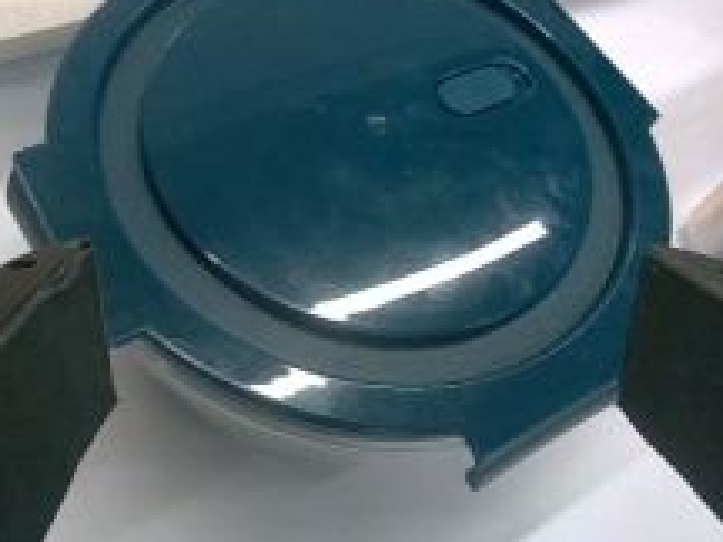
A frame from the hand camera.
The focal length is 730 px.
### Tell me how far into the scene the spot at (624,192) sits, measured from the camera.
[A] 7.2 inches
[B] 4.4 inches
[A] 7.2 inches

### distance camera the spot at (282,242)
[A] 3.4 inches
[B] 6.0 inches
[B] 6.0 inches

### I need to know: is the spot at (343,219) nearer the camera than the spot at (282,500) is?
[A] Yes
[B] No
[A] Yes

